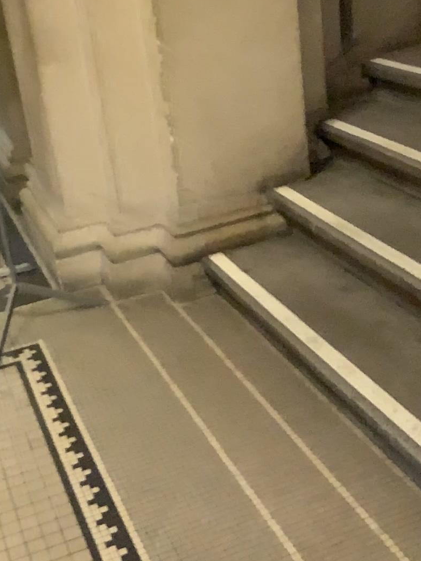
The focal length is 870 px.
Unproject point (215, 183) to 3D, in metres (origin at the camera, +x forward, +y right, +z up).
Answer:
(3.12, 0.02, 0.35)

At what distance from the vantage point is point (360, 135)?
123 inches

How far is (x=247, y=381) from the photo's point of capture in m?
2.64

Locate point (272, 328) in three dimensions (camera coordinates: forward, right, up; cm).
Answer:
(271, 19, -15)

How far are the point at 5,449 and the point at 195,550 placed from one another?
0.70 m

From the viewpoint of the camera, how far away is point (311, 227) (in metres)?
3.02

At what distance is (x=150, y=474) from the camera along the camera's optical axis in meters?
2.29

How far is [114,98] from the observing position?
3.06m

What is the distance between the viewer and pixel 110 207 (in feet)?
10.6

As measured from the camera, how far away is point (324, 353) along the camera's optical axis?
2.44 metres

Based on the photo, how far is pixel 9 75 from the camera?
3.97 m

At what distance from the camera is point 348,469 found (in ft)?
7.33

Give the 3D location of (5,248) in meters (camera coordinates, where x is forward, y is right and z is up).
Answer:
(3.64, -0.87, 0.14)
